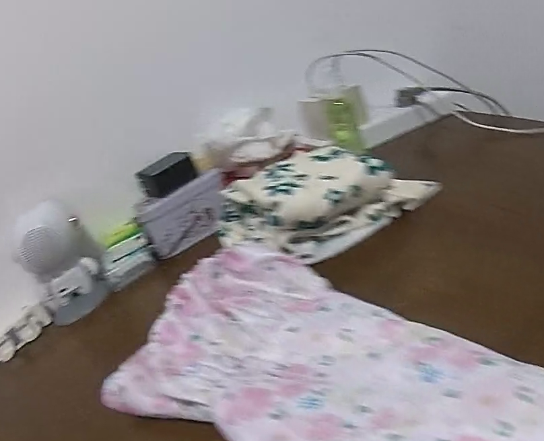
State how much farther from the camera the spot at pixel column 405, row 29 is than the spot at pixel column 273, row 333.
366 millimetres

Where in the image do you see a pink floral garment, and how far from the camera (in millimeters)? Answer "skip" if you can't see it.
column 371, row 398, 240 millimetres

